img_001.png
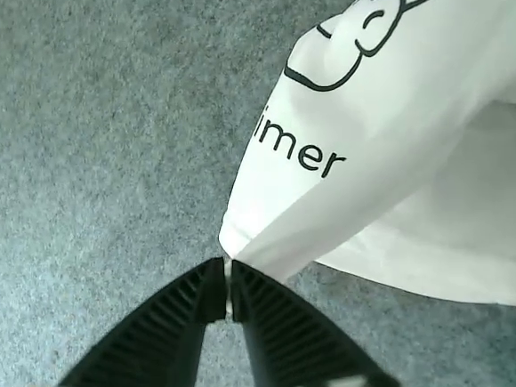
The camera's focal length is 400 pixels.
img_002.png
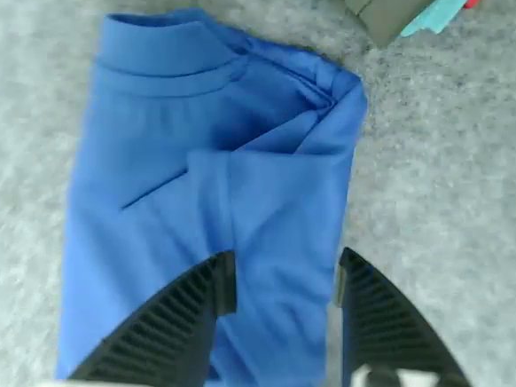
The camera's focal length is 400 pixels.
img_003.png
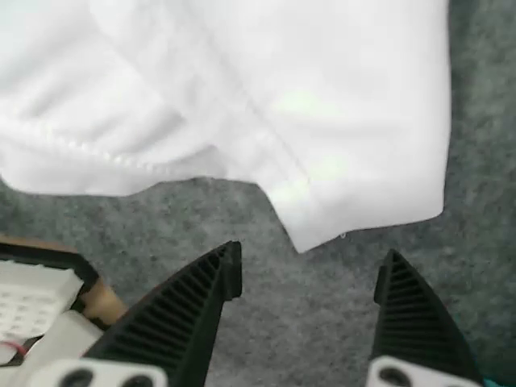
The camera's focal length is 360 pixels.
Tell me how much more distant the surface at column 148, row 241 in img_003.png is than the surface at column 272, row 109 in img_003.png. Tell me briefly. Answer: Looks like 3.8 centimetres.
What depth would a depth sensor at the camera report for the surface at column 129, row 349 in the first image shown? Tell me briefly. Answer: Somewhere near 8.9 centimetres.
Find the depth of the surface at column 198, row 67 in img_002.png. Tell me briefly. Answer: About 15.5 centimetres from the camera.
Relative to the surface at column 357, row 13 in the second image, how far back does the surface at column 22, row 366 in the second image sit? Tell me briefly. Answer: Approximately 9.5 centimetres.
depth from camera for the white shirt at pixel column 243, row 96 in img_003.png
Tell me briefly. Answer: It's roughly 12.3 centimetres from the lens.
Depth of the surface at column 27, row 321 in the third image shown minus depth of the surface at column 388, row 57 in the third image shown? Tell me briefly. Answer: The gap is 6.5 centimetres.
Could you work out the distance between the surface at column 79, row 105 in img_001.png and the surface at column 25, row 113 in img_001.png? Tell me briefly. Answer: The distance is about 7.4 centimetres.
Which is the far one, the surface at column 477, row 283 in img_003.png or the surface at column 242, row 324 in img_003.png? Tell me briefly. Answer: The surface at column 242, row 324 in img_003.png is the more distant one.
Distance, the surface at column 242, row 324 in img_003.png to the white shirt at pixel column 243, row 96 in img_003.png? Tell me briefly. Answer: That's roughly 11.4 centimetres.
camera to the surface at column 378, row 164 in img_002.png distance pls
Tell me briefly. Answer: About 17.8 centimetres from the camera.
